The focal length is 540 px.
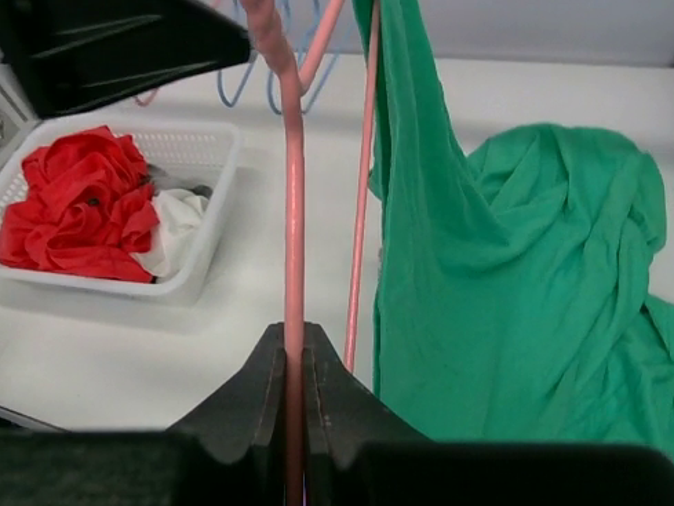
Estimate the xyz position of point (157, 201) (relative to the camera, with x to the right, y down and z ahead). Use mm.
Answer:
(-223, -63, 655)

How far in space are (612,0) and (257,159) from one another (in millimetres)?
541

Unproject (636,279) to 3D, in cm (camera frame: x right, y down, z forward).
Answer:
(31.0, 2.8, 57.7)

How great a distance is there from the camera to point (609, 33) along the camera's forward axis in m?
0.809

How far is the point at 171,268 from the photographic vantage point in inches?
24.90

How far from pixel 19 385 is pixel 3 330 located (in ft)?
0.325

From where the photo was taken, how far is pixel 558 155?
71.4cm

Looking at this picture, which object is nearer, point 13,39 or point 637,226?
point 13,39

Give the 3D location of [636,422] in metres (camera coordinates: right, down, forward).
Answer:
(0.278, 0.158, 0.513)

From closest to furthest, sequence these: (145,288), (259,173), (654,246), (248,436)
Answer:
(248,436) < (145,288) < (654,246) < (259,173)

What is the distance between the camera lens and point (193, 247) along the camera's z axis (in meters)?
0.615

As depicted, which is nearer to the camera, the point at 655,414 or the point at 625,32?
the point at 655,414

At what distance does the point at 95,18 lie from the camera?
19.5 centimetres

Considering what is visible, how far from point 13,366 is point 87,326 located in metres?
0.107

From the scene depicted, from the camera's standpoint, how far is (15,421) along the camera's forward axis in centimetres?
60.8

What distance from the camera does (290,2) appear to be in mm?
905

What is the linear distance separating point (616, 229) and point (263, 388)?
0.624m

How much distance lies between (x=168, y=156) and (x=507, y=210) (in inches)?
18.52

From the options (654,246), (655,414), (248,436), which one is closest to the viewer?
(248,436)

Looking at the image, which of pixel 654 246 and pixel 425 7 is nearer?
pixel 654 246

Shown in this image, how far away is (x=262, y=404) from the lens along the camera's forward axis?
8.6cm

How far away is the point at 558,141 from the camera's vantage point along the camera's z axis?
0.720 metres

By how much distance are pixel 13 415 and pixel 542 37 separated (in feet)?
2.962
